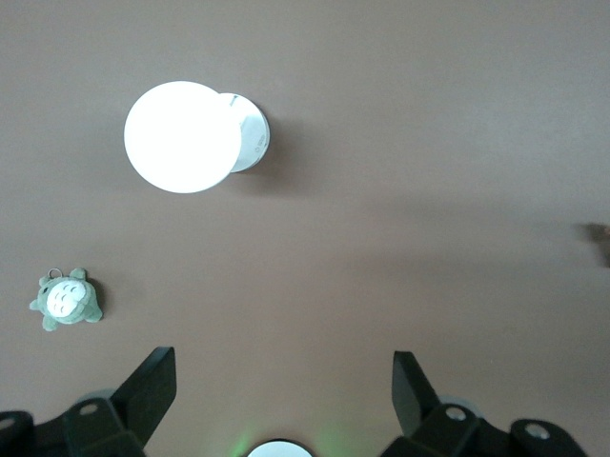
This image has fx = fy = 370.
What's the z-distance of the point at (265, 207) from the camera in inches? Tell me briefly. Depth: 24.2 in.
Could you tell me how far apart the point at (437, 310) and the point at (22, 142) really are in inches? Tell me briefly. Somewhere around 29.7 in.
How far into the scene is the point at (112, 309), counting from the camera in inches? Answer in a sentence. That's 26.2 in.
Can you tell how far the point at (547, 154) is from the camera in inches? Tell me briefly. Maybe 23.0 in.
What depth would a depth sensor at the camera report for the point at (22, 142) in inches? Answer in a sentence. That's 23.8 in.
